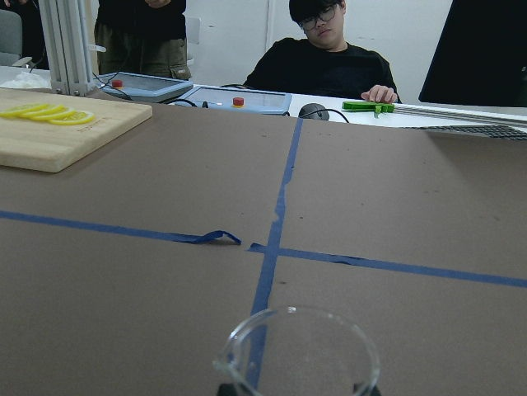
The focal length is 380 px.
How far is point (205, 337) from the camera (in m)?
0.223
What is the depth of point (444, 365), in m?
0.217
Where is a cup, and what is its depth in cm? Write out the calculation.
Location: (288, 351)
Opposite edges: (221, 351), (375, 351)
Span in the image = 375 − 221 = 154 px
True span ≈ 8.5 cm
Depth = focal length × true span ÷ span in the image = 380 × 8.5 ÷ 154 = 21.0 cm
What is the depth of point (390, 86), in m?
1.461
